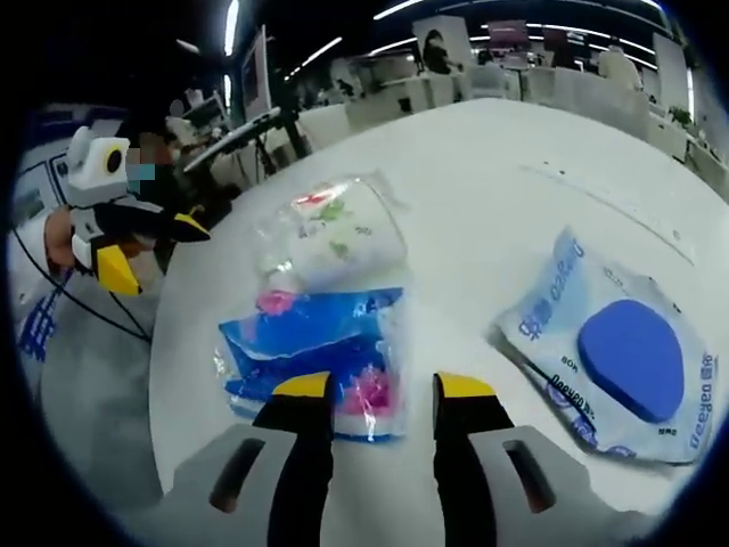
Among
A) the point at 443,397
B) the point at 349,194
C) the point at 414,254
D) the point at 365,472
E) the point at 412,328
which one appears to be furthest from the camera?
the point at 414,254

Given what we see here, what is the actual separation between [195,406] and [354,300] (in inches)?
7.24

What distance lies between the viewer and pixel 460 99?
2.649 metres

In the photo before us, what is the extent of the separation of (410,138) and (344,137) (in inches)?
61.96

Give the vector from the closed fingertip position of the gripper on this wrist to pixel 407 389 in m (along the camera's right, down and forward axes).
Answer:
(0.007, 0.018, 0.002)

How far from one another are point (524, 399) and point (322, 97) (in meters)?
5.402

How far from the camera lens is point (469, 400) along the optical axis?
0.072 m

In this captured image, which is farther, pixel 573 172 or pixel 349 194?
pixel 573 172

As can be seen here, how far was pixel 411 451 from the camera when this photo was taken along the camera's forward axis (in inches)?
4.00

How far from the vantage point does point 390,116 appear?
13.560 feet

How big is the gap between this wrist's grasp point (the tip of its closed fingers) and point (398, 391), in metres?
0.019

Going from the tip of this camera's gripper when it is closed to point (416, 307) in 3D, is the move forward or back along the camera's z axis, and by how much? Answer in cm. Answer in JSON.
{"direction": "forward", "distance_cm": 4.3}

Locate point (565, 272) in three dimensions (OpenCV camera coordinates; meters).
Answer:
(0.129, 0.005, 0.129)

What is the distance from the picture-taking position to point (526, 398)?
10.2cm

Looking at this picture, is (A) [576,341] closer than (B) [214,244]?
Yes

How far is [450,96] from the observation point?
2690mm

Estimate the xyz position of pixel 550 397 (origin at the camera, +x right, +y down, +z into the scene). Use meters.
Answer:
(0.097, 0.073, 0.093)

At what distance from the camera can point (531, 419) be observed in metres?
0.092

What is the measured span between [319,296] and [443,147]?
343mm

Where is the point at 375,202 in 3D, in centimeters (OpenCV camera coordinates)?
(-0.1, -4.7, 17.2)

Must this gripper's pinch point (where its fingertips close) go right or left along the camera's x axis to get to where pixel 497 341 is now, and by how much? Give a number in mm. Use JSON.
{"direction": "right", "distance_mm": 65}

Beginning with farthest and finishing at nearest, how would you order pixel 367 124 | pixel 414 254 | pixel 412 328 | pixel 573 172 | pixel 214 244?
pixel 367 124
pixel 214 244
pixel 573 172
pixel 414 254
pixel 412 328

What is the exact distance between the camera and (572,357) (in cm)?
10.1

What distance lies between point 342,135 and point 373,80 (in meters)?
3.278

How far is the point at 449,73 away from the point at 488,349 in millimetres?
3646

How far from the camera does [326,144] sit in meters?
1.711

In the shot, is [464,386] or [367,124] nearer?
[464,386]
